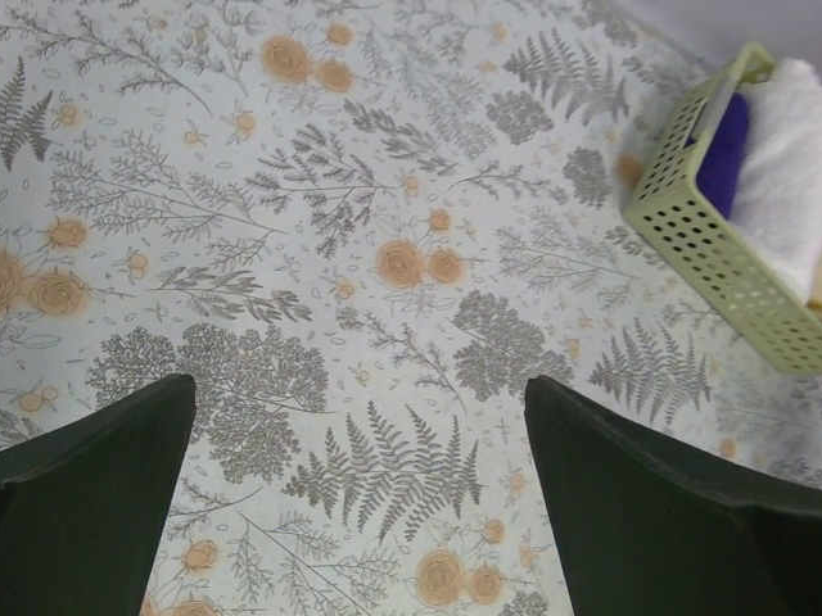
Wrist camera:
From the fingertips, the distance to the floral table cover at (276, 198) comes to 28.5 centimetres.
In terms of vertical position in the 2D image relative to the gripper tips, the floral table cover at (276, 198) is further up.
